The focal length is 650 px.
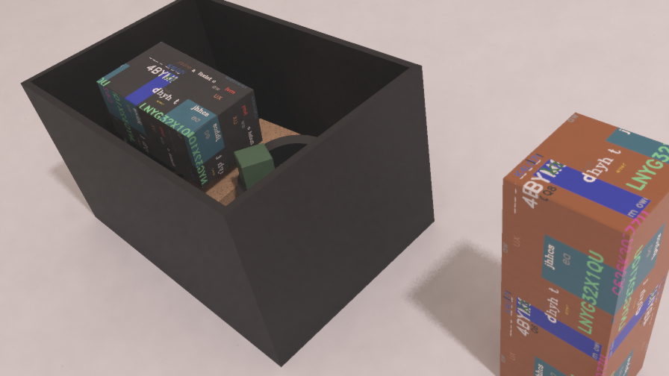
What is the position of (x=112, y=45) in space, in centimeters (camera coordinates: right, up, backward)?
(-21.5, 13.8, -63.0)

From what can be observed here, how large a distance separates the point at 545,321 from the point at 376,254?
0.619 feet

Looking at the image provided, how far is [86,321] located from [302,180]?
275mm

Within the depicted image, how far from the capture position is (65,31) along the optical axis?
106.7cm

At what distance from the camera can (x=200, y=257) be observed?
19.73 inches

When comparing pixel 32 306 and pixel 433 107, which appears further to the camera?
pixel 433 107

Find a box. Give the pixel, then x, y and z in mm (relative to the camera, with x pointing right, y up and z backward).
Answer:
(181, 111), at (-127, 64, -542)

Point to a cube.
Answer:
(254, 164)

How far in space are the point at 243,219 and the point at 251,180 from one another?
11.5cm

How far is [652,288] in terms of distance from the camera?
388 millimetres

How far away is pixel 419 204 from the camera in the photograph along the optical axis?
58.0cm

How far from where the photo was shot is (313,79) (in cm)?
60.7

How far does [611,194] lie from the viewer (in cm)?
32.9

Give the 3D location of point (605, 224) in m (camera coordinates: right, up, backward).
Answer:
(0.131, -0.018, -0.316)

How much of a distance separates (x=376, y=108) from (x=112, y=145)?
0.662ft

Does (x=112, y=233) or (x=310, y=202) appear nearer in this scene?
(x=310, y=202)

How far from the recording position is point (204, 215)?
17.12 inches

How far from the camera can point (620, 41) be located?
789mm
